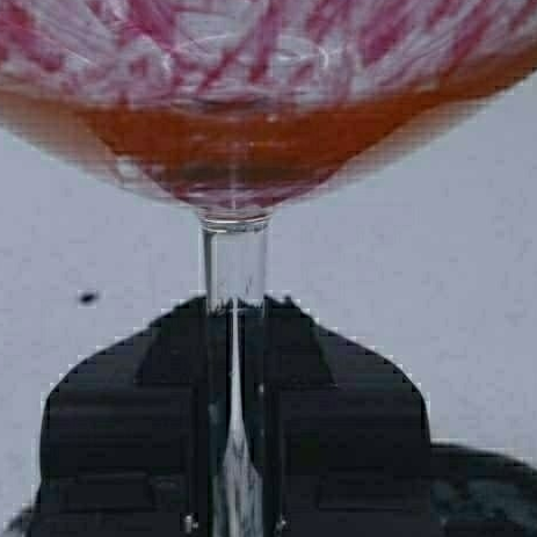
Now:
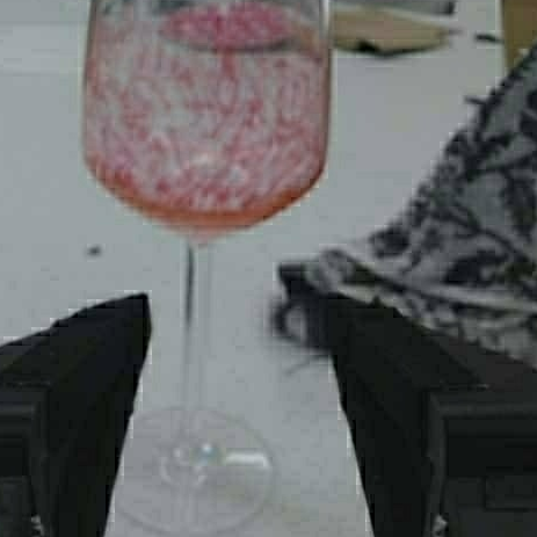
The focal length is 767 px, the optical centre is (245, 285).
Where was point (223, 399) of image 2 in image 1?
out of view
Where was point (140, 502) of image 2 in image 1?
out of view
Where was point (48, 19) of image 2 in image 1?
out of view
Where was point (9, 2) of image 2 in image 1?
out of view
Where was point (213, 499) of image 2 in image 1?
out of view
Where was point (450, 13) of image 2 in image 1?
out of view
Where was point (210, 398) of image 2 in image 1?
out of view
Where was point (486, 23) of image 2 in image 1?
out of view
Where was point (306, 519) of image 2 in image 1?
out of view
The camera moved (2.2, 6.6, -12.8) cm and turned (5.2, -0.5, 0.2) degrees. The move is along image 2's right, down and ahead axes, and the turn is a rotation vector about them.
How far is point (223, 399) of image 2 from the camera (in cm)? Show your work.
Same point in image 1: out of view, so can't triangulate
Depth ≈ 34.6 cm
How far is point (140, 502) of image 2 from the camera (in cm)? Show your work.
Same point in image 1: out of view, so can't triangulate
Depth ≈ 29.2 cm
